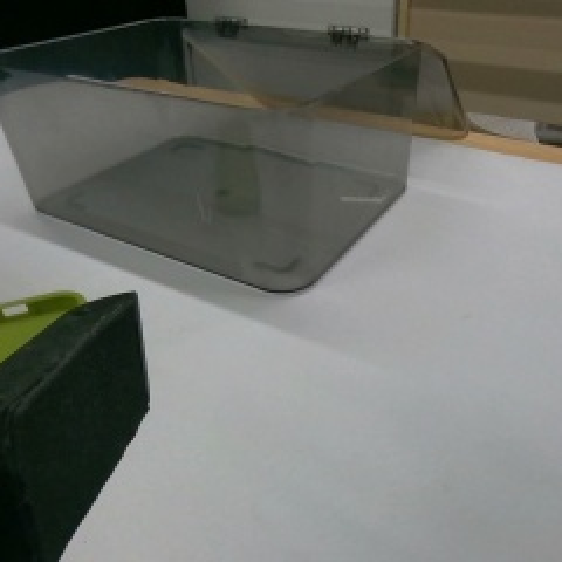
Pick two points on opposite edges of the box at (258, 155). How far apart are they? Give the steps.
Real size ≈ 25.3 cm
Endpoints: (7, 140), (405, 165)
Apparent size = √((405 - 7)² + (165 - 140)²) = 399 px
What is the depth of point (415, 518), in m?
0.17
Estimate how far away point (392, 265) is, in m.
0.29
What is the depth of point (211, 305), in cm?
26.2
